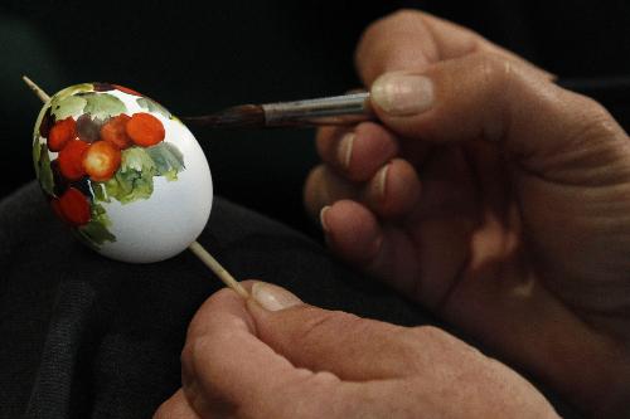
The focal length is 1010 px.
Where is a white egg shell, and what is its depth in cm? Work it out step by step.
Location: (134, 210)
Edge pixels: (52, 98), (189, 243)
Apparent span = √((189 - 52)² + (243 - 98)²) = 199 px
Actual span ≈ 5.4 cm
Depth = focal length · actual span / apparent span = 1010 · 5.4 / 199 = 27.4 cm
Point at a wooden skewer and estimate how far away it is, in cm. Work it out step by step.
Location: (193, 244)
Edge pixels: (24, 76), (248, 297)
Apparent span = √((248 - 24)² + (297 - 76)²) = 315 px
Actual span ≈ 8.9 cm
Depth = focal length · actual span / apparent span = 1010 · 8.9 / 315 = 28.5 cm
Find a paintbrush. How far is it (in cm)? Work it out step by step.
Location: (292, 112)
Edge pixels: (184, 120), (371, 107)
Apparent span = √((371 - 184)² + (120 - 107)²) = 187 px
Actual span ≈ 6.1 cm
Depth = focal length · actual span / apparent span = 1010 · 6.1 / 187 = 32.9 cm
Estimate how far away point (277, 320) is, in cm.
26.8
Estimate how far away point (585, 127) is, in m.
0.320
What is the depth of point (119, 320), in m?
0.280
